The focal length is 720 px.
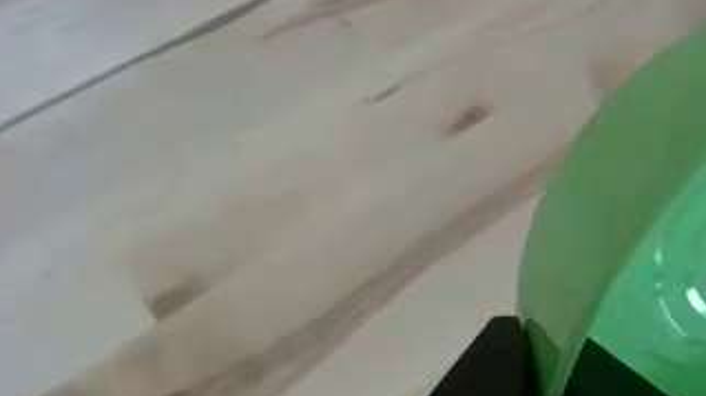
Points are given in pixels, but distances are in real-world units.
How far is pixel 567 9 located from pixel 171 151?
0.190 metres

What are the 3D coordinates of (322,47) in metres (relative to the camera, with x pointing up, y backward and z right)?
(0.061, -0.301, -0.011)

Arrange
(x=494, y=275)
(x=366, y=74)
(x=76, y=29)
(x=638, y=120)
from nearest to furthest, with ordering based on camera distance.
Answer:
(x=638, y=120) → (x=76, y=29) → (x=366, y=74) → (x=494, y=275)

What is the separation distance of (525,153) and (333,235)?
100 millimetres

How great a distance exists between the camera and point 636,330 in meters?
0.127

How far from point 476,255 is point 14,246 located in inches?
7.26

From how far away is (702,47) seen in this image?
101mm

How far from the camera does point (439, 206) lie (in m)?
0.323

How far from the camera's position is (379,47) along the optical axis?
1.013ft

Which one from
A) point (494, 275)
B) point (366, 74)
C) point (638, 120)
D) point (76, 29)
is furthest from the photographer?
point (494, 275)

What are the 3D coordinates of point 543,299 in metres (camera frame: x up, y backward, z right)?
(-0.014, -0.097, 0.027)

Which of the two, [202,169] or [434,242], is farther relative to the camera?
[434,242]

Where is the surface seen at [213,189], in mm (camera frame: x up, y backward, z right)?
(3, -293, -53)

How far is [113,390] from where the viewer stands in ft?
0.944

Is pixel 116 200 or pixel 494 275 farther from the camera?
pixel 494 275

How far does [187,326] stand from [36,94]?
99 millimetres

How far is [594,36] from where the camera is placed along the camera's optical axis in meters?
0.341

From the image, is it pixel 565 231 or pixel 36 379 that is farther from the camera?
pixel 36 379

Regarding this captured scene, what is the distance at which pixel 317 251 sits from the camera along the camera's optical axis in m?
0.307

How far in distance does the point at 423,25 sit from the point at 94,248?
15.9cm

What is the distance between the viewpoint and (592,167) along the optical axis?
106mm

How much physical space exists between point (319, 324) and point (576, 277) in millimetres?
230

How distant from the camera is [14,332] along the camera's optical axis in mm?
276
